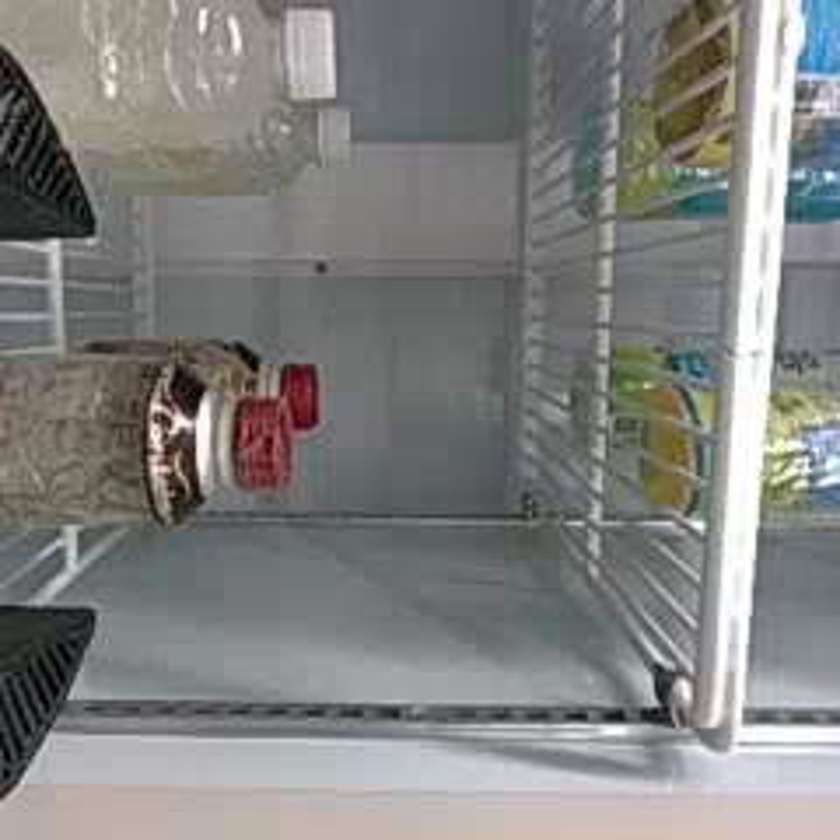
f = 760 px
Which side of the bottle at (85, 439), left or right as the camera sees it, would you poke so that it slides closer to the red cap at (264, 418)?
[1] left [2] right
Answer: [1]
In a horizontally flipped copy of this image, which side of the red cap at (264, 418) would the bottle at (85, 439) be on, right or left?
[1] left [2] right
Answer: [2]
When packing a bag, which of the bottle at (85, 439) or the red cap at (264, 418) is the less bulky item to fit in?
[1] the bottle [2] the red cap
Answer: [2]
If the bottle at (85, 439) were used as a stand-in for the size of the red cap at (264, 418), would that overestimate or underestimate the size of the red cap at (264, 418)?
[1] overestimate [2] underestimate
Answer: [1]
